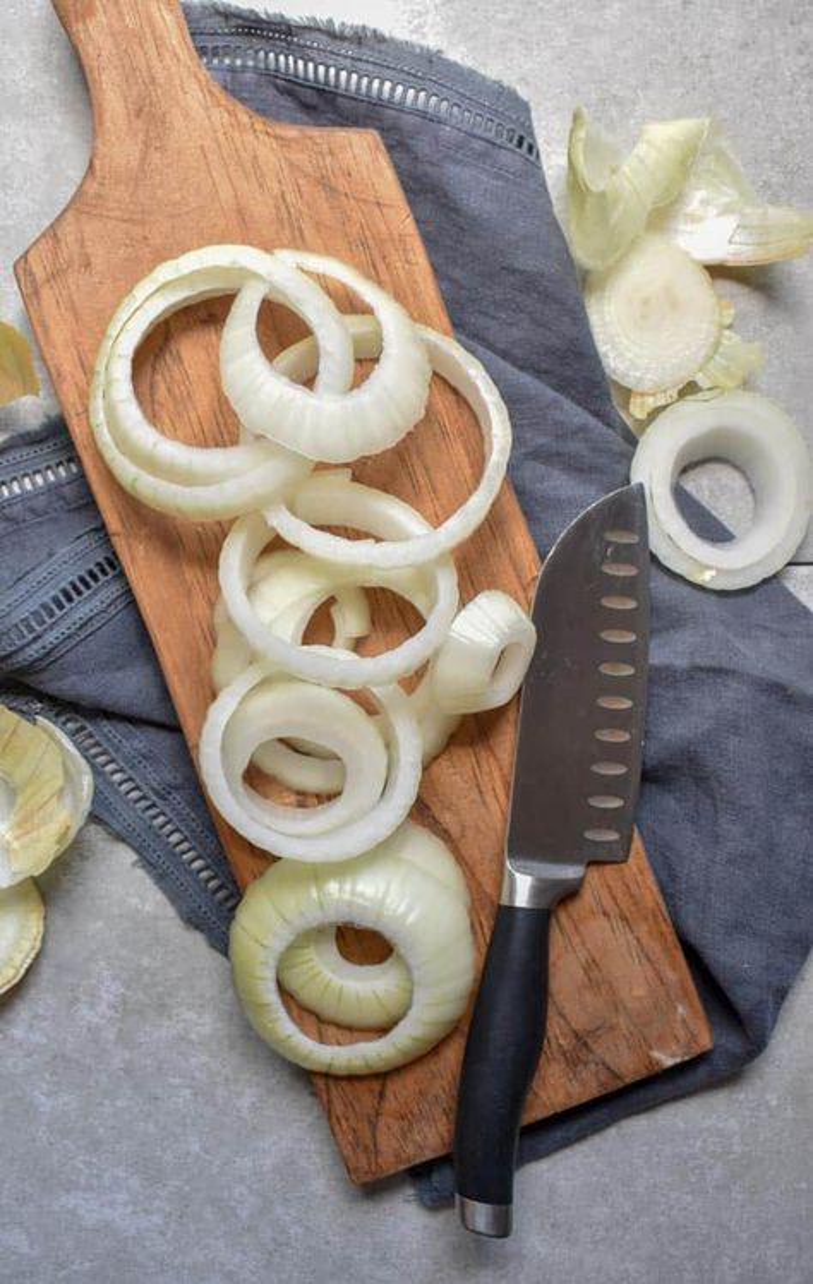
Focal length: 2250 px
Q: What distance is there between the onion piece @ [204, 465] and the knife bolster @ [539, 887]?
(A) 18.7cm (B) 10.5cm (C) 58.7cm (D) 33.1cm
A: (A) 18.7cm
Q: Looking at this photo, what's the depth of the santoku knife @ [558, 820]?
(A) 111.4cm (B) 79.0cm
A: (B) 79.0cm
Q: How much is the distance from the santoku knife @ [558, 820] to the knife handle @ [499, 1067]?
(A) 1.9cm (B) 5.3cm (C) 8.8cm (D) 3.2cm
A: (C) 8.8cm
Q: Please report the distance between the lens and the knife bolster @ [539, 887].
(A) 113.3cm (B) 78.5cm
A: (B) 78.5cm
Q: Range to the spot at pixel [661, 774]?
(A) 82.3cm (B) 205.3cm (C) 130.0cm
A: (A) 82.3cm
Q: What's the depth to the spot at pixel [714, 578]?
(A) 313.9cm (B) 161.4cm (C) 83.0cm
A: (C) 83.0cm
